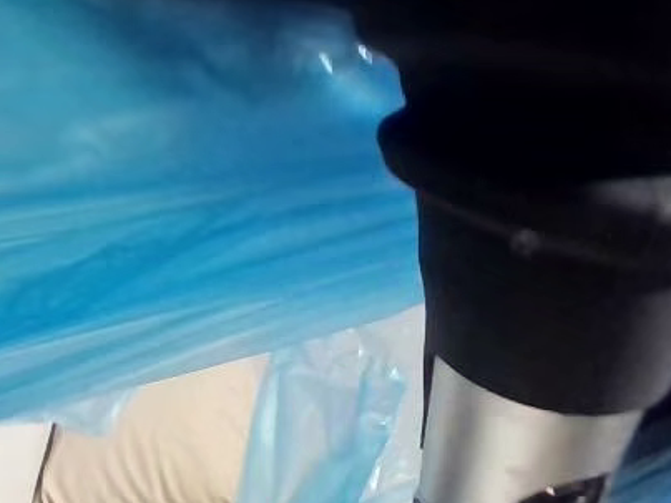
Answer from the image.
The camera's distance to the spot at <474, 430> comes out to 0.08 m.
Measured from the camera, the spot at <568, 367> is 0.06 m away.
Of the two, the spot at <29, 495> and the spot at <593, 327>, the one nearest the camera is the spot at <593, 327>.
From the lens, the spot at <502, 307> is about 0.06 m away.
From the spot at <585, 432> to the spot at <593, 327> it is 0.02 m.
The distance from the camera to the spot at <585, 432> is 0.07 m.
